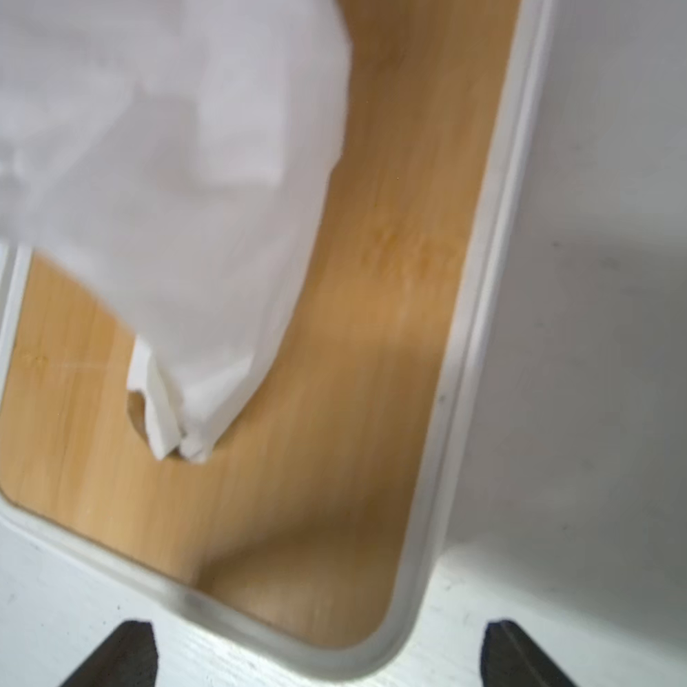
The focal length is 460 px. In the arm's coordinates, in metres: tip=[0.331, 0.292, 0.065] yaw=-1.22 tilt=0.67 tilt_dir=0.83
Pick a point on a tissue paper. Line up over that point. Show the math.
Tissue paper: at (65, 78)
Where the gripper would land: (314, 645)
Error right in the image ≈ -0.008 m
Error up in the image ≈ 0.075 m
Image right, in the arm's axes = (cos(yaw), sin(yaw)) = (cos(-1.22), sin(-1.22)) = (0.344, -0.939)
Image up, in the arm's axes = (-sin(yaw), cos(yaw)) = (0.939, 0.344)
Move = error right · image right + error up · image up = -0.008 · (0.344, -0.939) + 0.075 · (0.939, 0.344) = (0.068, 0.033) m
Goal = tip + move = (0.331, 0.292) + (0.068, 0.033) = (0.399, 0.325) m
Distance to move = √(0.068² + 0.033²) = 0.076 m
Lined up before the move (within 0.02 m)? 0.076 ≥ 0.02, so no
